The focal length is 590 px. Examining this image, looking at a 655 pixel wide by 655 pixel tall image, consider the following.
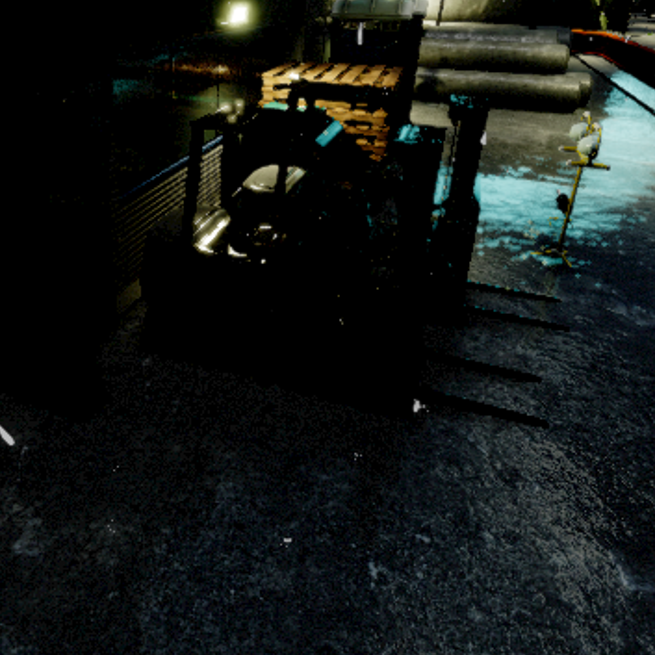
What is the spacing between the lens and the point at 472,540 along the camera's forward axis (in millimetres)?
4281

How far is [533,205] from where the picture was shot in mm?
10195

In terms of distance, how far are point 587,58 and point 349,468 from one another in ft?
101

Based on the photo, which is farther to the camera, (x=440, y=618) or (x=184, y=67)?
(x=184, y=67)

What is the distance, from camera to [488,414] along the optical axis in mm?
5296

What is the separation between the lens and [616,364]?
6.30 m

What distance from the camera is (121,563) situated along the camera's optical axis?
12.2 ft

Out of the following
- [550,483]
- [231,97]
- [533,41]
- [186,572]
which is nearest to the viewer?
[186,572]

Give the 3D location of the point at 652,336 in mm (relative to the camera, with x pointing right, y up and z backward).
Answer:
(3218, -7, -6840)

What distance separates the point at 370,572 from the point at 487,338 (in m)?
3.14

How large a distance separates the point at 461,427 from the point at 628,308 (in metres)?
3.24

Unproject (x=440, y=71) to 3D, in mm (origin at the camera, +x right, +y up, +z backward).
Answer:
(3239, 7619, -17386)

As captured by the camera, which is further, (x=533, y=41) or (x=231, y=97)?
(x=533, y=41)

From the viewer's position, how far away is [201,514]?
4.10 m

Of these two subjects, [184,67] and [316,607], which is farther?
[184,67]

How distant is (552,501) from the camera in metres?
4.67

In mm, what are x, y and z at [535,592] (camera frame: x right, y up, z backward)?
(1151, -1501, -4038)

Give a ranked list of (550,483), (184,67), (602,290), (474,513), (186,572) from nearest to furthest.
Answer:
(186,572) < (474,513) < (550,483) < (184,67) < (602,290)

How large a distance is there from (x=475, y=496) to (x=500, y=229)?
17.8 ft

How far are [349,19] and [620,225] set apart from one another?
609cm

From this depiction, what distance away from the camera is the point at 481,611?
3873 millimetres

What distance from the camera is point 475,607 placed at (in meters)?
3.89

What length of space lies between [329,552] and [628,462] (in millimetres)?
2504
